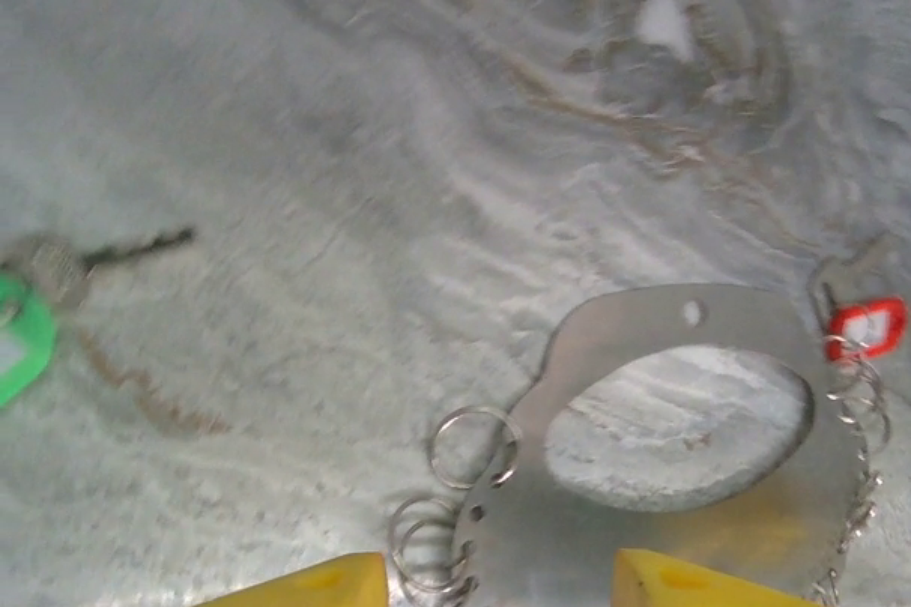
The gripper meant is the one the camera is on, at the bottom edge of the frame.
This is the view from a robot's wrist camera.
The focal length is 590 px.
Measured from the fingertips, the red-tagged key near x=874, y=323 is 20.9 cm away.
Measured from the fingertips, the green-tagged key near x=27, y=326 is 9.5 cm away.
